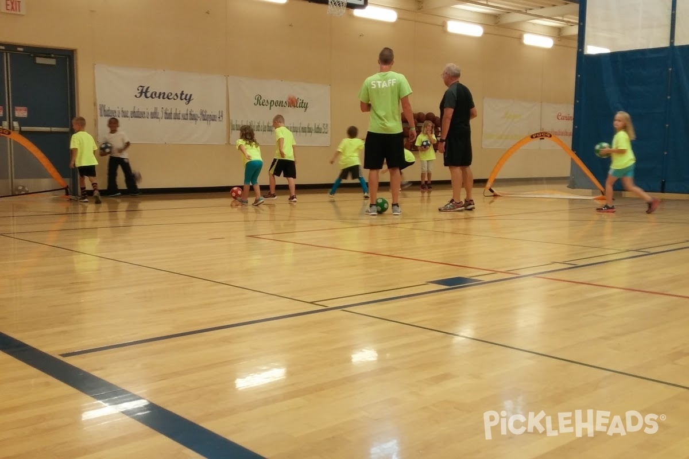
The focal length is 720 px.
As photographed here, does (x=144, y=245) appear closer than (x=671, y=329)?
No

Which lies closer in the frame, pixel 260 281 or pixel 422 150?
pixel 260 281

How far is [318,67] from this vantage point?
50.7 feet

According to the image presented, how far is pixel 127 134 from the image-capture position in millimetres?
12914

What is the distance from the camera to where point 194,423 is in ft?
6.57

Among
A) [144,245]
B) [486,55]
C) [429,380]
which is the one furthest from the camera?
[486,55]

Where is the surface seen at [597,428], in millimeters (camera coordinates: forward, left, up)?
(1971, -690, -545)

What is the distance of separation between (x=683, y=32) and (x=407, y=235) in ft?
27.3

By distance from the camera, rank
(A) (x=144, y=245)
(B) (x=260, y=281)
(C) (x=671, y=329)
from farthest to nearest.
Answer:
(A) (x=144, y=245) → (B) (x=260, y=281) → (C) (x=671, y=329)

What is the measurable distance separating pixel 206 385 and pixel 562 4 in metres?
17.1

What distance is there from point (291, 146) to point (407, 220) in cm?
382

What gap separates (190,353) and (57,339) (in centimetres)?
58

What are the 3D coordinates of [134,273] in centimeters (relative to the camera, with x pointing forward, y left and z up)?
(444, 129, -27)

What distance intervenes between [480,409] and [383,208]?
21.4 ft

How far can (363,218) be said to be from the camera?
26.9 ft

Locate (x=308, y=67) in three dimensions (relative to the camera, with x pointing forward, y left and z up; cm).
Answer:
(1527, 77, 342)

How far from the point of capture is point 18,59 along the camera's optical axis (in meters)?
11.8

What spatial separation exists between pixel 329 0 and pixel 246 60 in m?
2.93

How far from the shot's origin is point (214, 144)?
46.1 feet

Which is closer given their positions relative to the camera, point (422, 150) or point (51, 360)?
point (51, 360)

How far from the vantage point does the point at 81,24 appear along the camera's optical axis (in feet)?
40.2

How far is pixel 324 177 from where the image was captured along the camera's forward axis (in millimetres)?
15922

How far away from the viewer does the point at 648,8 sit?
41.0 ft
